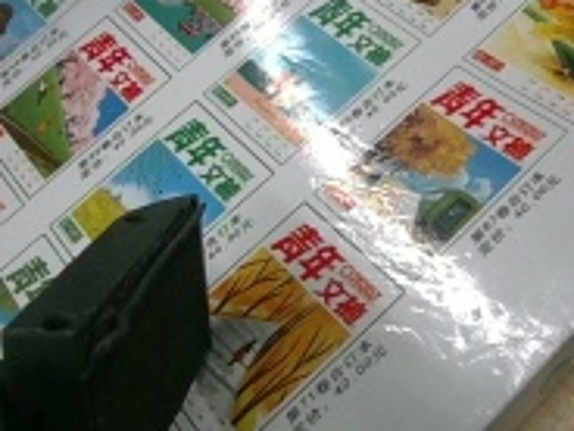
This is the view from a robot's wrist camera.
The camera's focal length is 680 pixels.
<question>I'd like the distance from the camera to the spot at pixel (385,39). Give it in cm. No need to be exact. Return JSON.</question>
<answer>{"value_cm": 12}</answer>
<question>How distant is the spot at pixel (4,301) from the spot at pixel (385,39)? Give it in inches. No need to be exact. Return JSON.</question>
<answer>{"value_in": 3}</answer>
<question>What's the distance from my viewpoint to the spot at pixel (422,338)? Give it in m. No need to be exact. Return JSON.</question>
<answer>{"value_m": 0.09}</answer>
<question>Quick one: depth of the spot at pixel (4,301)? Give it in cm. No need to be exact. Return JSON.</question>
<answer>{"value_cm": 11}</answer>
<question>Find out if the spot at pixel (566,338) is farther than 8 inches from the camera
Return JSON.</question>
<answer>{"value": false}</answer>
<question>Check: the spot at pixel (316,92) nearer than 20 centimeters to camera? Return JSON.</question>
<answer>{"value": true}</answer>
